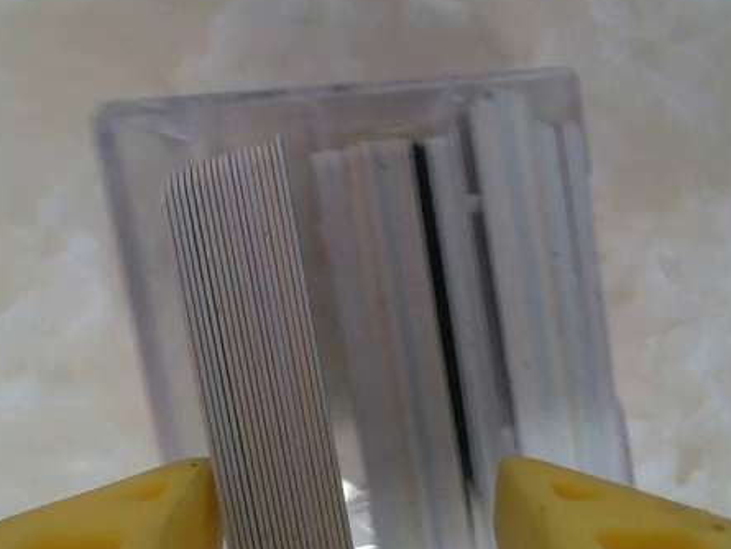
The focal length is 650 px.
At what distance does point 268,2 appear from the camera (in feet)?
0.537

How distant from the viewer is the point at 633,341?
0.682 feet

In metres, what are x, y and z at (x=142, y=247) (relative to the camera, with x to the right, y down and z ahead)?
(-0.055, -0.007, 0.157)

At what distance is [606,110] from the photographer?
0.200 m

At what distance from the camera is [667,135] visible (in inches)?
8.20

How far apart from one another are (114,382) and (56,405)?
1.4 cm

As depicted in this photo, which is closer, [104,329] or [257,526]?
[257,526]

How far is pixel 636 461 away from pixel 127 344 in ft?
0.527

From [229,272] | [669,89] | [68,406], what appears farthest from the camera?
[669,89]

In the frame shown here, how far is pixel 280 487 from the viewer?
0.091 m

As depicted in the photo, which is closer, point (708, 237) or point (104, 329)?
point (104, 329)

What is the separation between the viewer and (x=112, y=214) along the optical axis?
15.5 cm

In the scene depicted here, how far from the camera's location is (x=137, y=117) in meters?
0.155

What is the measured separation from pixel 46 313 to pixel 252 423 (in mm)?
86

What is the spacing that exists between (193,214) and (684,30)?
0.624 ft

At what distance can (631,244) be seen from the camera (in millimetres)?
206

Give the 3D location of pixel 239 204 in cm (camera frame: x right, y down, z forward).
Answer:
(-1.7, -1.0, 8.9)

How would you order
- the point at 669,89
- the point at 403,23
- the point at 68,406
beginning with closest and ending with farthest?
1. the point at 68,406
2. the point at 403,23
3. the point at 669,89

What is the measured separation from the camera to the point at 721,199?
21.7cm

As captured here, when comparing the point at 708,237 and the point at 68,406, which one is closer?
the point at 68,406

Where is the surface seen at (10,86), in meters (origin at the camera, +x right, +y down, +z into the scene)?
(-0.082, -0.044, 0.145)

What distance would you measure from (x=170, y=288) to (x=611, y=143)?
0.458ft

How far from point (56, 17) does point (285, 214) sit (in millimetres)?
99
